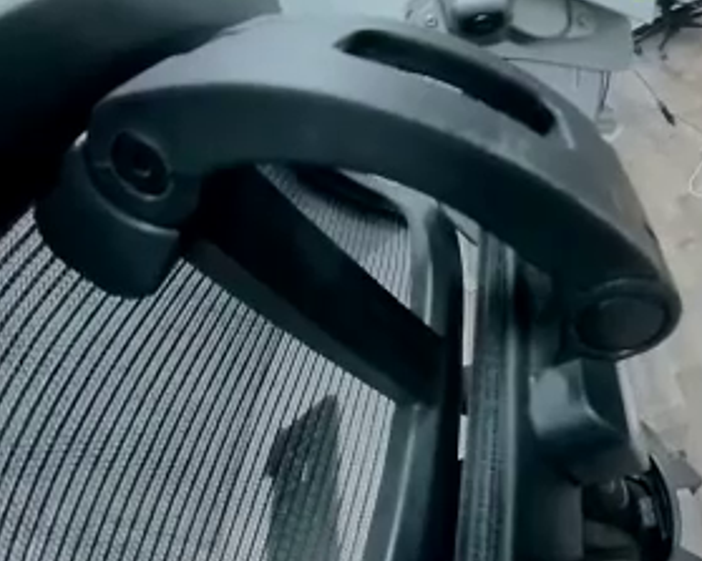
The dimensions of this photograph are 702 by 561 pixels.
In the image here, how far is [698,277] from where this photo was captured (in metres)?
0.90

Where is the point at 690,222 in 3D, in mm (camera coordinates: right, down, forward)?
(1190, -301, 1051)

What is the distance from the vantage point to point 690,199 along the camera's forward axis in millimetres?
1111

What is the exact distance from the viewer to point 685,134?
4.416ft

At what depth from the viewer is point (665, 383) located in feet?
2.62

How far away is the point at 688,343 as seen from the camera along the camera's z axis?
807 mm

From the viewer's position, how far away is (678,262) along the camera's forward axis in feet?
3.29

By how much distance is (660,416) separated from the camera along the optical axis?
75.2cm

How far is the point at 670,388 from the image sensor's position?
2.538 ft

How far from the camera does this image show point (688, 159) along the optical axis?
1241 mm
